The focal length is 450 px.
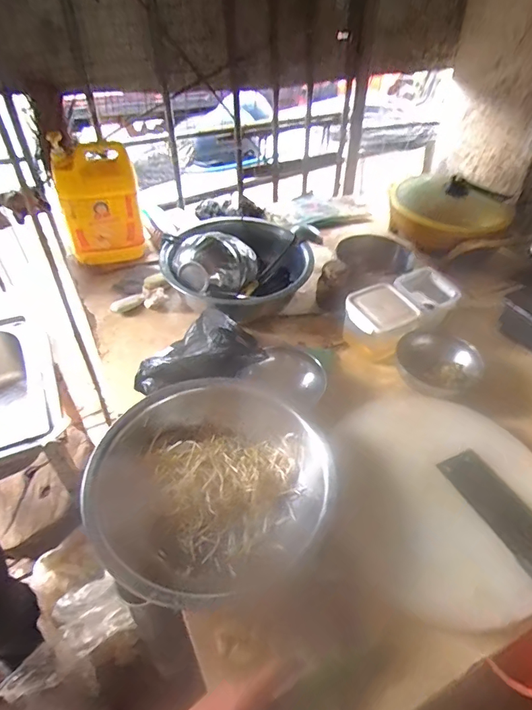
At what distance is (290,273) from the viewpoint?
3.906 ft

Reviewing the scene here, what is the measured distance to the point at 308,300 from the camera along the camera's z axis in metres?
1.139

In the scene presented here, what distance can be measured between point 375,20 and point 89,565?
172.8cm

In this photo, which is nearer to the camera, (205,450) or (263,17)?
(205,450)

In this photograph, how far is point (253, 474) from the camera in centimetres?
74.1

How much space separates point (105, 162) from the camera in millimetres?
1115

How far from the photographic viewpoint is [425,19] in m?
1.348

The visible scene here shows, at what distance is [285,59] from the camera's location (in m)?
1.253

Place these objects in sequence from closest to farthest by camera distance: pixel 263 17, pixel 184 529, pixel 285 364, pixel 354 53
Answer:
1. pixel 184 529
2. pixel 285 364
3. pixel 263 17
4. pixel 354 53

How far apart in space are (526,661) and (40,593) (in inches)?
50.86

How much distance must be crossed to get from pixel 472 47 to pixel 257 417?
51.58 inches

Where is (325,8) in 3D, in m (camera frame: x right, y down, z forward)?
(0.160, -0.928, 1.197)

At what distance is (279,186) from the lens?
4.881ft

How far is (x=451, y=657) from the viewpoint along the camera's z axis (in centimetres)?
58.8

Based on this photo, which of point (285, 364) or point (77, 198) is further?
point (77, 198)

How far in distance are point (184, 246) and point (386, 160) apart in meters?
1.573

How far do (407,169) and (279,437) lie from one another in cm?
189.9

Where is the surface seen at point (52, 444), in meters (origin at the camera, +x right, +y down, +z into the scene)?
(-0.465, 0.195, 0.975)

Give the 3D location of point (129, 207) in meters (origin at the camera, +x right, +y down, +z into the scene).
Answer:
(-0.347, -0.376, 1.137)

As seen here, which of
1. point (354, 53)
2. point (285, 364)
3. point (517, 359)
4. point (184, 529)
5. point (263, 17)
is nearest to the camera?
point (184, 529)

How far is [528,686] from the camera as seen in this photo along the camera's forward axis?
1181mm

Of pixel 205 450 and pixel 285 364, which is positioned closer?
pixel 205 450

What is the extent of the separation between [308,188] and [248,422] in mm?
1002
